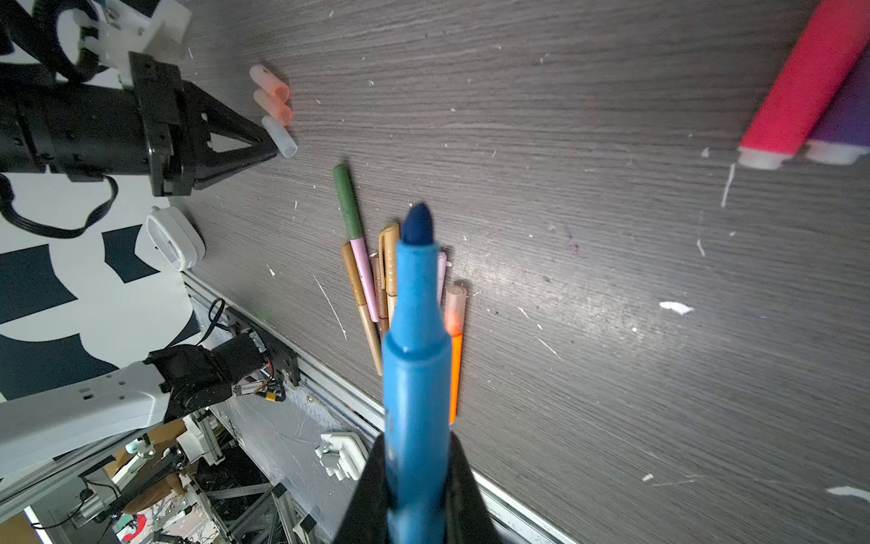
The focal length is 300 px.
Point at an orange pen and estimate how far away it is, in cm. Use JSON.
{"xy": [454, 301], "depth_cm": 22.5}
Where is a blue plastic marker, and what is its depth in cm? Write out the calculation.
Pixel: (409, 518)
Edges: (384, 373), (450, 373)
Apparent size = 450 - 384 = 66 px
Actual size ~ 1.4 cm
Depth = focal length * actual size / apparent size = 300 * 1.4 / 66 = 6.4 cm
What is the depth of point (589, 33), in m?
0.138
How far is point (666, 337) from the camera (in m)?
0.161
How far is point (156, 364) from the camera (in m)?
0.391
